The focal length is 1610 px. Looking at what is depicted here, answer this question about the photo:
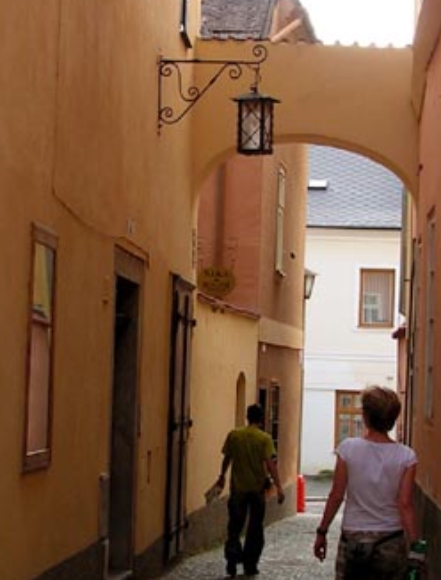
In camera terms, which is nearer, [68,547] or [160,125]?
[68,547]

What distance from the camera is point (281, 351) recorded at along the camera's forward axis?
2633cm

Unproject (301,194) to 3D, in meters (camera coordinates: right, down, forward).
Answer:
(1.40, -1.65, 27.81)

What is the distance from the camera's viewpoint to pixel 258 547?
14.1 meters

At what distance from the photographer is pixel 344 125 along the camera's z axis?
16256 millimetres

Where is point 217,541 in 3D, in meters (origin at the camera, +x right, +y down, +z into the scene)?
(-0.03, 2.99, 19.14)

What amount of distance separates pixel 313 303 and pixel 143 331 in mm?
29338

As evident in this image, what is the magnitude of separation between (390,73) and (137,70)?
14.0ft

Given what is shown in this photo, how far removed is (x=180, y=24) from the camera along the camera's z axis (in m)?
15.6

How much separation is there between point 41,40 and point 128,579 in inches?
201

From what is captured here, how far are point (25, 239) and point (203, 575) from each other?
21.6 ft

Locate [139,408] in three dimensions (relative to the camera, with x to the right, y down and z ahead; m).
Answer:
(-0.65, 0.95, 12.93)

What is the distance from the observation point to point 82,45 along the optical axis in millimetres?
10059

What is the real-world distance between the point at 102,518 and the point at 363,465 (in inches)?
158

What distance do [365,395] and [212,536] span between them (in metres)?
11.2

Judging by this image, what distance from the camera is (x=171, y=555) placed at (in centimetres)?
1486

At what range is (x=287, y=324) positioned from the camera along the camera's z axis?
2675 cm

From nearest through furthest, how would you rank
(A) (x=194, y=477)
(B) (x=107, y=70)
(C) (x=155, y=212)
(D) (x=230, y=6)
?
1. (B) (x=107, y=70)
2. (C) (x=155, y=212)
3. (A) (x=194, y=477)
4. (D) (x=230, y=6)

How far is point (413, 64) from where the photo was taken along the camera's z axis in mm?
15487

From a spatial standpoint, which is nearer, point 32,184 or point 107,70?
point 32,184

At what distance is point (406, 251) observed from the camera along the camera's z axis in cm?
2027

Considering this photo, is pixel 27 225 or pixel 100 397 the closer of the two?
pixel 27 225

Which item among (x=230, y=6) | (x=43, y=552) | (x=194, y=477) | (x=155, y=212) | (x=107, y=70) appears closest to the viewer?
(x=43, y=552)
